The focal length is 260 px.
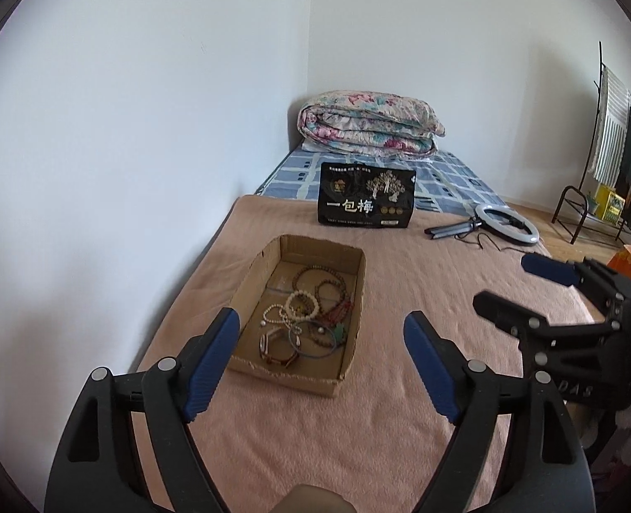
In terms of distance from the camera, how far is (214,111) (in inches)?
18.89

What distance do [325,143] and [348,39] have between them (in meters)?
0.82

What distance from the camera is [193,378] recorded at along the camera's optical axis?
6.9cm

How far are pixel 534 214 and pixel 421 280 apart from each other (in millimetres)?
1967

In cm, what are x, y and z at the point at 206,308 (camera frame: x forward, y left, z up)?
(40.2, 18.5, -8.9)

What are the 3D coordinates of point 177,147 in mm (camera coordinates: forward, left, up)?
(387, 252, 194)

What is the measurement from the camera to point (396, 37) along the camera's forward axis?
43.90 inches

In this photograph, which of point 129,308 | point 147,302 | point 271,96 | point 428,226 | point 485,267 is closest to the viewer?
point 129,308

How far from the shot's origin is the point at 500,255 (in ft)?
1.80

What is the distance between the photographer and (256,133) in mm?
759

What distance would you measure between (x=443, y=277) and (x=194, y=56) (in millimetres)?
673

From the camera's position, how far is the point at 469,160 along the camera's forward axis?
5.047 feet

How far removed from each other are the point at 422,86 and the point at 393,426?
1.77 meters

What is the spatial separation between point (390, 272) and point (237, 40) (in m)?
0.69

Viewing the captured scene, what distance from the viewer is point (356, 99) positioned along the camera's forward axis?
3.403 feet

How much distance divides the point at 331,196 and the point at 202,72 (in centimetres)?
40.6

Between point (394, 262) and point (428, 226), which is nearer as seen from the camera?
point (394, 262)

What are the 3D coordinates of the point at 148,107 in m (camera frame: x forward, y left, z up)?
(0.282, 0.259, 0.224)

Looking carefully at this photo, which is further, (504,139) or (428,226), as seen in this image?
(504,139)

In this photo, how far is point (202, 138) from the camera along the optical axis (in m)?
0.46

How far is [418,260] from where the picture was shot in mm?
528

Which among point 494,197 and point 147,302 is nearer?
point 147,302

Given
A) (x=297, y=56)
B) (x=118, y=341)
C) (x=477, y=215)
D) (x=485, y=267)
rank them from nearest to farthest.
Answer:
(x=118, y=341), (x=485, y=267), (x=477, y=215), (x=297, y=56)
